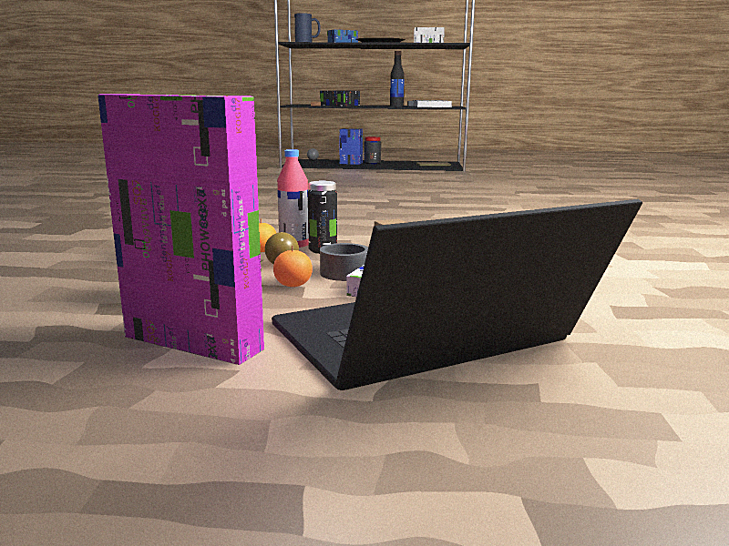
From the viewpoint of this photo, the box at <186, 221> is 75 centimetres away.
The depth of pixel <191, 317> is 78 centimetres.
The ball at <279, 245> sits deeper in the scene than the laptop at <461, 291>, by 48 centimetres.
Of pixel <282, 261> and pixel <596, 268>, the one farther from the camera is pixel <282, 261>.
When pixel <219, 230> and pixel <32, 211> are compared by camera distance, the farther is pixel <32, 211>.
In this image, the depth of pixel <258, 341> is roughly 80 centimetres.
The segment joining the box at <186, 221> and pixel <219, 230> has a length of 5 centimetres.
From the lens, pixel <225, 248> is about 73 centimetres away.
